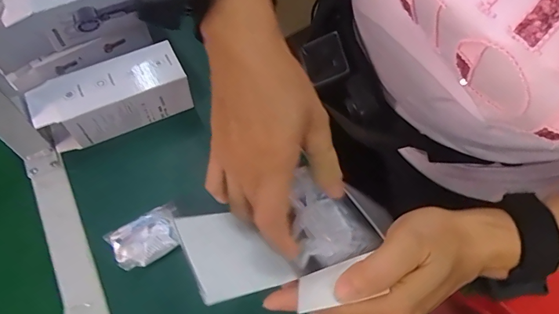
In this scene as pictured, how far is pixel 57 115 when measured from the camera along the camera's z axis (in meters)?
0.472

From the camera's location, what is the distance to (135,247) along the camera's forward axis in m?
0.464

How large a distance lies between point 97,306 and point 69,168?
7.30 inches

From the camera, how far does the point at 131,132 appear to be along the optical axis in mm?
551

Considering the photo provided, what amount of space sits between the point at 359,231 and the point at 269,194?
73 mm

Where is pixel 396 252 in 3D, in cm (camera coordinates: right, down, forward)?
(6.9, 5.7, 23.7)

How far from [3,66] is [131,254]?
270 mm

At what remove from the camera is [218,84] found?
0.273 meters

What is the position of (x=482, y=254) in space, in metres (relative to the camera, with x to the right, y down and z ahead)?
(0.132, 0.064, 0.260)

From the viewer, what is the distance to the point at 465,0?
19.0cm

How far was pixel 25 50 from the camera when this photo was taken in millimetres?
480

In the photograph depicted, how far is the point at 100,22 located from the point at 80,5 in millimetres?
40

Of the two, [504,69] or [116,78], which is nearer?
[504,69]

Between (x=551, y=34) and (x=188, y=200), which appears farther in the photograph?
(x=188, y=200)

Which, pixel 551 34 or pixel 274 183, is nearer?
pixel 551 34

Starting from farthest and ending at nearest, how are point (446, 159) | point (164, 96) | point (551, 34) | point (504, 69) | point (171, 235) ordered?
point (164, 96), point (171, 235), point (446, 159), point (504, 69), point (551, 34)

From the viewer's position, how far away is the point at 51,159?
0.523 meters

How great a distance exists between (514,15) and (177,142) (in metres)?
0.477

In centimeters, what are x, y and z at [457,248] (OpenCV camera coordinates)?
(10.9, 5.6, 24.6)

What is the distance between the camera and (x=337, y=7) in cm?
46.4

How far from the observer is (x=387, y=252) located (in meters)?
0.239

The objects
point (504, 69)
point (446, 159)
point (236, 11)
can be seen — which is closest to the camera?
point (504, 69)
